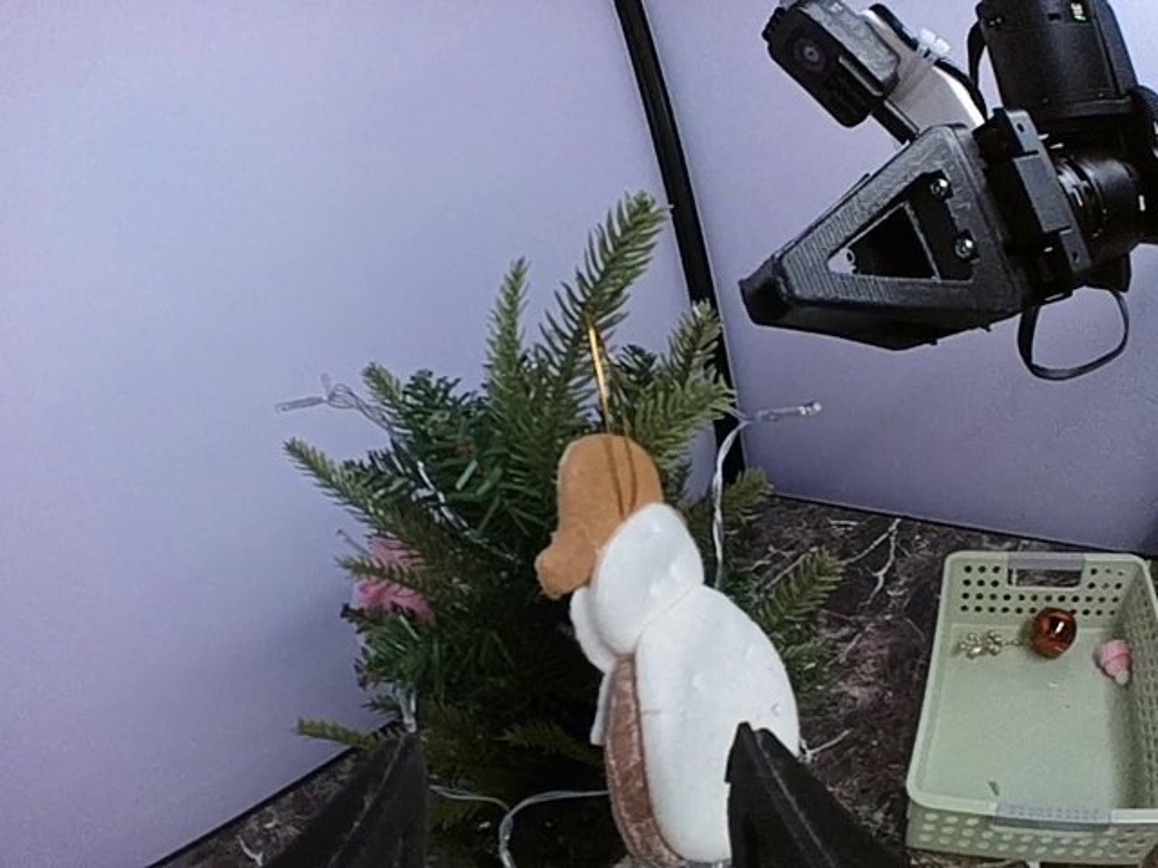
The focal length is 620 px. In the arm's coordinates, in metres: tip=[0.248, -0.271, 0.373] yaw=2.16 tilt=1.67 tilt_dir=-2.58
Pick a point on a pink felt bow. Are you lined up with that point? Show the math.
Pink felt bow: at (404, 597)
Spot straight below the gripper: below the image
Error right in the image ≈ -0.079 m
Error up in the image ≈ 0.138 m
Image right, in the arm's axes = (cos(yaw), sin(yaw)) = (cos(2.16), sin(2.16)) = (-0.556, 0.831)
Image up, in the arm's axes = (-sin(yaw), cos(yaw)) = (-0.831, -0.556)
Move = error right × image right + error up × image up = -0.079 × (-0.556, 0.831) + 0.138 × (-0.831, -0.556) = (-0.071, -0.142) m
New position = tip + move = (0.248, -0.271) + (-0.071, -0.142) = (0.177, -0.413) m
Distance to move = √((-0.071)² + (-0.142)²) = 0.159 m
Lined up (within 0.02 m)? 0.159 ≥ 0.02, so no
